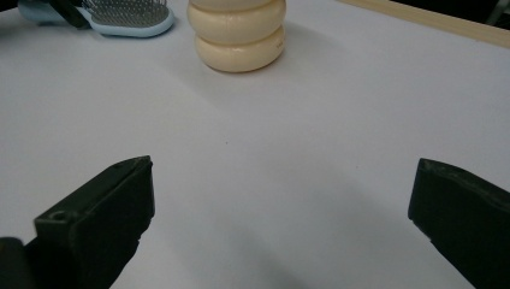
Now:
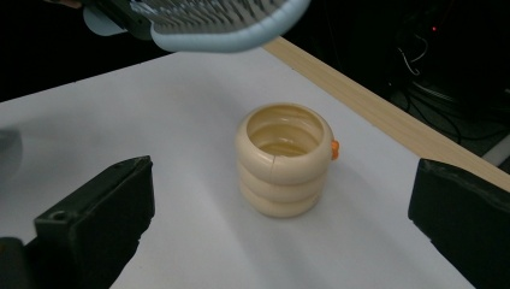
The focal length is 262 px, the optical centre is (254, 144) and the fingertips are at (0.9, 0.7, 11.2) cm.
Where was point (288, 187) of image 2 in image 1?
[247, 12]
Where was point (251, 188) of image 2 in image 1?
[206, 36]
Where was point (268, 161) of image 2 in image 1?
out of view
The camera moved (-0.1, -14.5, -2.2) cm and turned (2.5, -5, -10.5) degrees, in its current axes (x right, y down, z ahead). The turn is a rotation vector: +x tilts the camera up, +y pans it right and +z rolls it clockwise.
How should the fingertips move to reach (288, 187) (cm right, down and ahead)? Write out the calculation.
In image 1: (247, 12)
Lens distortion: small
Corrected for the turn = (247, 12) rotated by (-2.5, 5, 10.5) degrees = (292, 28)
Shift in y = 28 - 187 = -159 px
Pixels from centre = 28 - 144 = -116 px
Depth = (focal length * move down - pixels from centre * move ahead) / shift = (262 * (-14.5) - (-116) * (-2.2)) / (-159) = (-3799 - 255.2) / (-159) = -4054.2 / (-159) = 25.5 cm
Right of the camera = (x - centre x) * depth / focal length = (288 - 254) * 25.5 / 262 = 3.3 cm
Down from the camera = (y - centre y) * depth / focal length = (187 - 144) * 25.5 / 262 = 4.2 cm
From the fingertips = (right, down, depth) - fingertips = (3.3, 4.2, 25.5) - (0.9, 0.7, 11.2) = (2.4, 3.5, 14.3) cm
Between the fingers? no
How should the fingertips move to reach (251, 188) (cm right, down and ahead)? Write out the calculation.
In image 1: (206, 36)
Lens distortion: small
Corrected for the turn = (206, 36) rotated by (-2.5, 5, 10.5) degrees = (249, 45)
Shift in y = 45 - 188 = -143 px
Pixels from centre = 45 - 144 = -99 px
Depth = (focal length * move down - pixels from centre * move ahead) / shift = (262 * (-14.5) - (-99) * (-2.2)) / (-143) = (-3799 - 217.8) / (-143) = -4016.8 / (-143) = 28.1 cm
Right of the camera = (x - centre x) * depth / focal length = (251 - 254) * 28.1 / 262 = -0.3 cm
Down from the camera = (y - centre y) * depth / focal length = (188 - 144) * 28.1 / 262 = 4.7 cm
From the fingertips = (right, down, depth) - fingertips = (-0.3, 4.7, 28.1) - (0.9, 0.7, 11.2) = (-1.2, 4.0, 16.9) cm
Between the fingers? no
